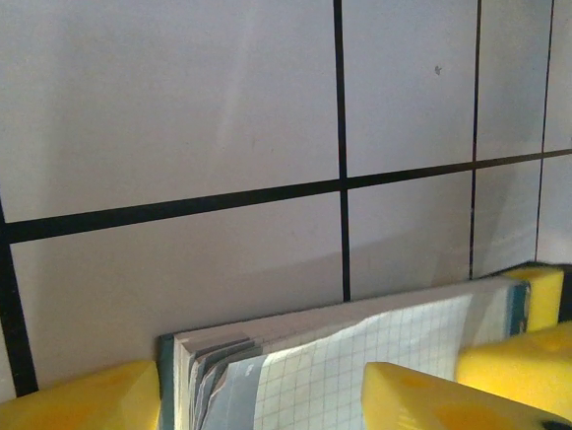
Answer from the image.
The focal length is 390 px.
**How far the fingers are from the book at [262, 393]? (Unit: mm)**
3 mm.

